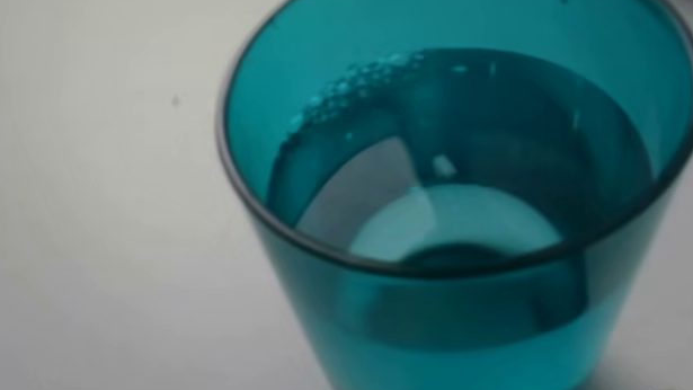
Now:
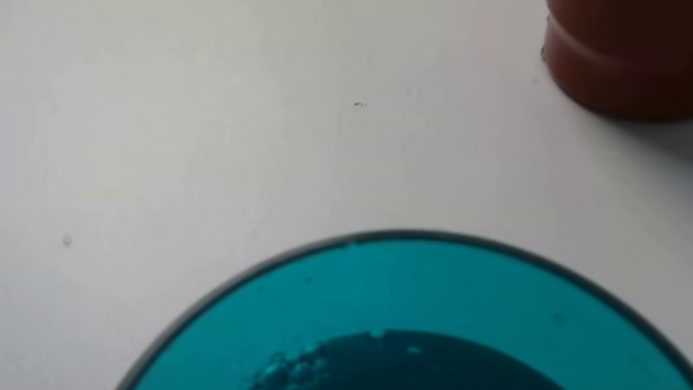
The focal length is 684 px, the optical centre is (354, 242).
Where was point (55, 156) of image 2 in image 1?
[159, 38]
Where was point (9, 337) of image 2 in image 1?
[134, 171]
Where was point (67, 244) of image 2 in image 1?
[175, 102]
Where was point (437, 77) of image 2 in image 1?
out of view
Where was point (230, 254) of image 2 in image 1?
hidden
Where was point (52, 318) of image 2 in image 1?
[167, 155]
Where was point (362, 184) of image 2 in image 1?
hidden
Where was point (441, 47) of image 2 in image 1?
out of view
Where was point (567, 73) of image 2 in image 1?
out of view
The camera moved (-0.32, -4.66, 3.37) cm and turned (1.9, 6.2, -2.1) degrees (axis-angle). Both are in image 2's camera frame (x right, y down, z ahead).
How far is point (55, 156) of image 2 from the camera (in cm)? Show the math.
Same point in image 1: (159, 38)
Lens distortion: small
Corrected for the turn = (159, 38) rotated by (-1.9, -6.2, 2.1) degrees = (86, 47)
Disparity in y = 47 - 156 = -109 px
Pixels from centre = 47 - 242 = -195 px
Depth = (focal length · move down - pixels from centre · move ahead) / disparity = (684 · (-4.66) - (-195) · 3.37) / (-109) = (-3187.44 - (-657.15)) / (-109) = -2530.29 / (-109) = 23.2 cm
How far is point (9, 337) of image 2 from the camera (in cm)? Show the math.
Same point in image 1: (134, 171)
Lens distortion: small
Corrected for the turn = (134, 171) rotated by (-1.9, -6.2, 2.1) degrees = (52, 182)
Disparity in y = 182 - 337 = -155 px
Pixels from centre = 182 - 242 = -60 px
Depth = (focal length · move down - pixels from centre · move ahead) / disparity = (684 · (-4.66) - (-60) · 3.37) / (-155) = (-3187.44 - (-202.2)) / (-155) = -2985.24 / (-155) = 19.3 cm
